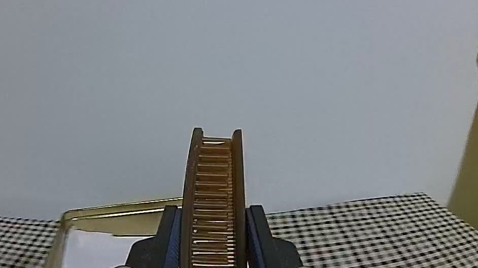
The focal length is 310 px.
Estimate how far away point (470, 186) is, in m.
0.415
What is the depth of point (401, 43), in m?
0.364
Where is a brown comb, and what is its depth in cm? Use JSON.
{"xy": [213, 206], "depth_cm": 10.7}
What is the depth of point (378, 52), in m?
0.368
